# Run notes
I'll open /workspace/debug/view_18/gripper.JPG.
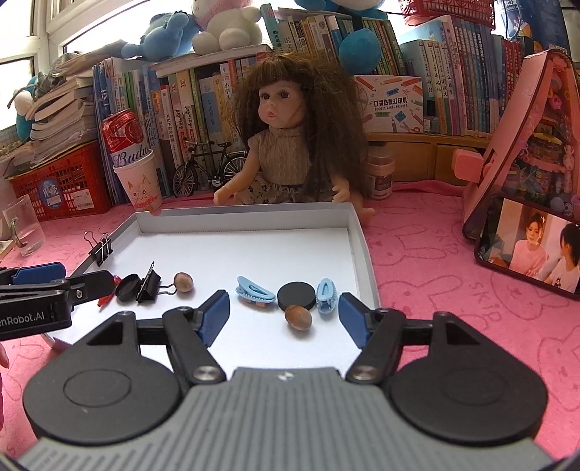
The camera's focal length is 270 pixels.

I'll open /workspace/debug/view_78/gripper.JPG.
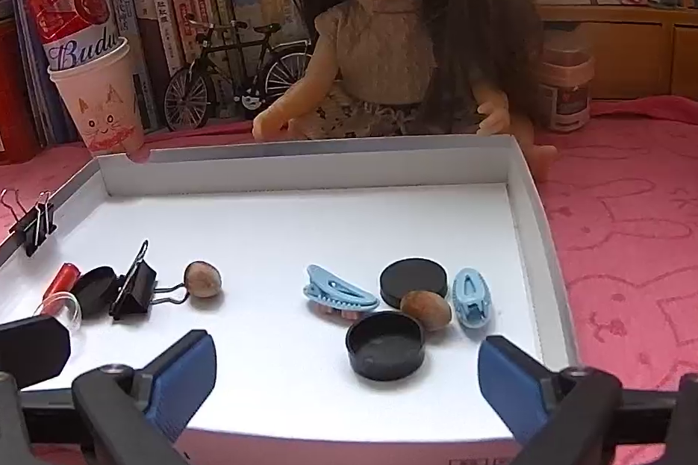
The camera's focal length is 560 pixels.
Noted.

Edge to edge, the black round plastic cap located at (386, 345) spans 3.3 centimeters.
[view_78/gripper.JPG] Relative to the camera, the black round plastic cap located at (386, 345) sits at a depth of 23.5 centimeters.
